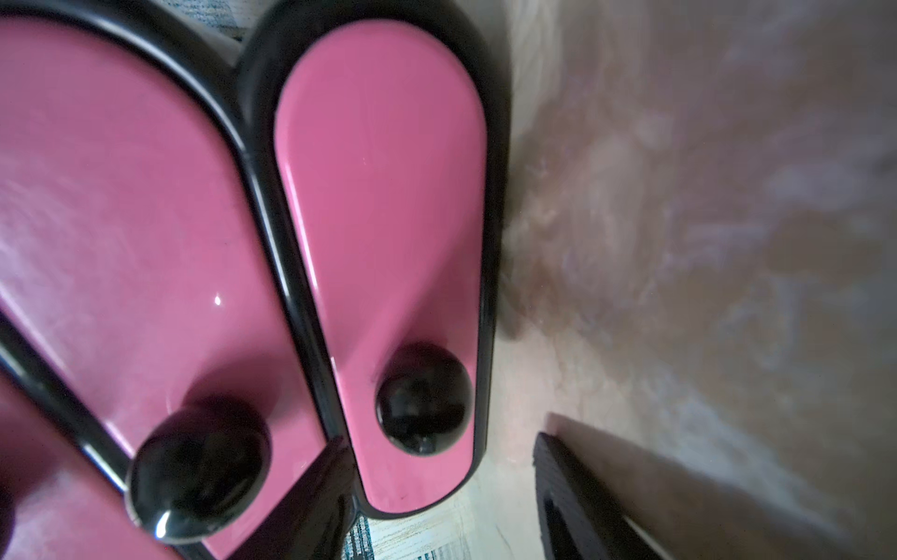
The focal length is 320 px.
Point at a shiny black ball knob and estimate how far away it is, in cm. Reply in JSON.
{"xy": [425, 393], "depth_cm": 8.6}
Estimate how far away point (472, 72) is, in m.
0.068
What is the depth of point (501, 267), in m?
0.098
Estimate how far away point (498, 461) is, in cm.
13.4
